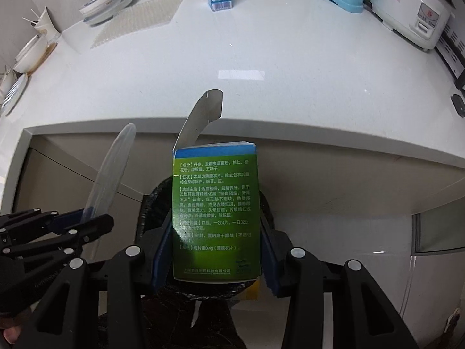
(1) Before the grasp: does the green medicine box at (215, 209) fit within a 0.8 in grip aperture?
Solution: no
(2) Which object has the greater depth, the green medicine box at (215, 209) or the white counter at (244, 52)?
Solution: white counter
